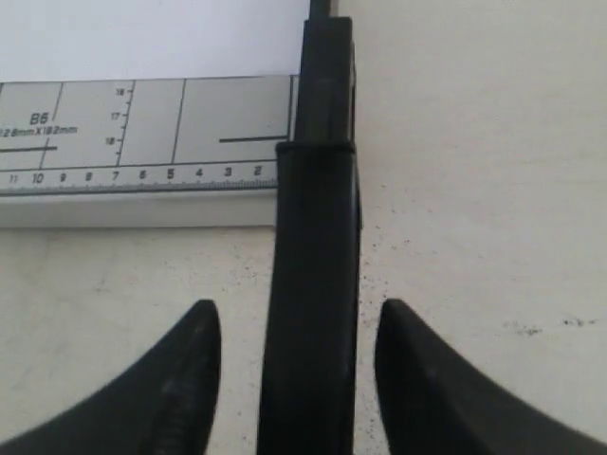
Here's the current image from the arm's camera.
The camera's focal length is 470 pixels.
Does the camera see the surface at <269, 80> at a greater distance than the surface at <443, 429>? True or false? true
Does the camera see the surface at <436, 124> at a greater distance than the surface at <189, 342>? True or false? true
Does the camera see the surface at <239, 162> at a greater distance than the surface at <432, 28>? True or false? false
the surface at <149, 148> further than 7 centimetres from cam
True or false? true
I need the actual distance from the surface at <432, 28> to the surface at <436, 124>, not the on-screen one. approx. 4.6 centimetres
